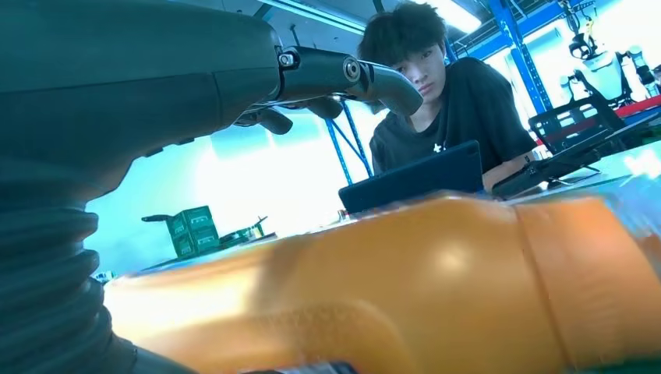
Report the depth value at pixel <514, 136>.
[a] 50 cm
[b] 89 cm
[b]
